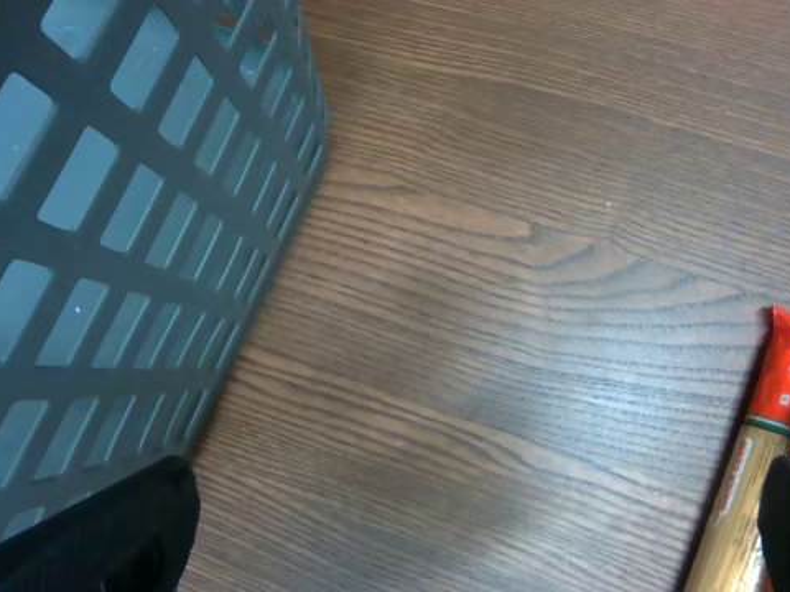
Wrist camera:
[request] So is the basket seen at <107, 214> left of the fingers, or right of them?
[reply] left
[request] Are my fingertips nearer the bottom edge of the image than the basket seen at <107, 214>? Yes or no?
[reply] Yes
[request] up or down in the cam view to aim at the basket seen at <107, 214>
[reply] up
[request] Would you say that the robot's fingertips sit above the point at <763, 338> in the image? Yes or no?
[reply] No
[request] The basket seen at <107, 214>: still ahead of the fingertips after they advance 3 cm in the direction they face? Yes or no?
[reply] Yes
